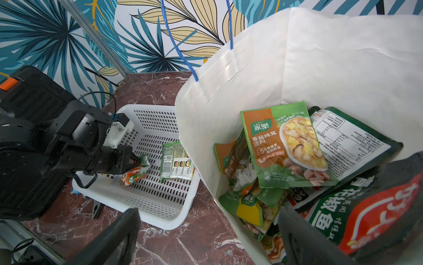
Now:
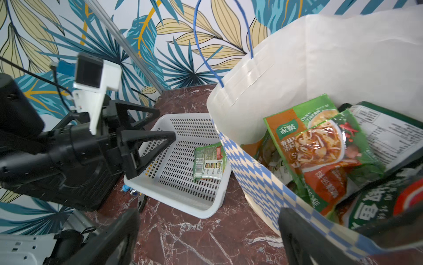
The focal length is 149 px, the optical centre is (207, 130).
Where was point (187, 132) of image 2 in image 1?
[154, 125]
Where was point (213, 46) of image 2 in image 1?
[186, 28]
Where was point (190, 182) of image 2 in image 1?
[157, 182]
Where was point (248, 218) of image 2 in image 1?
[218, 220]
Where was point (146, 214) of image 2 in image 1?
[104, 219]
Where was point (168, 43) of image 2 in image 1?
[132, 17]
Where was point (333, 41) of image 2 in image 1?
[312, 43]
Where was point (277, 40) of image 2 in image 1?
[259, 32]
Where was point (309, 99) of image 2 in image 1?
[284, 99]
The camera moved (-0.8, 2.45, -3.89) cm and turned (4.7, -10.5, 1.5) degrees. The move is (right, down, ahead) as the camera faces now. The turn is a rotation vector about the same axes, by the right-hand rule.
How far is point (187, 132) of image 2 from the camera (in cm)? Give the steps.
In image 1: (154, 125)
Lens distortion: small
With the camera's turn undone = (154, 125) rotated by (-4.7, 10.5, -1.5) degrees = (183, 138)
Disparity in y = 138 - 132 = 6 px, too small to triangulate
Depth by eye ≈ 57.5 cm
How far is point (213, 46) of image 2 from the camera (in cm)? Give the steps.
In image 1: (186, 28)
Lens distortion: small, but non-square pixels can throw off triangulation
Depth by eye ≈ 64.6 cm
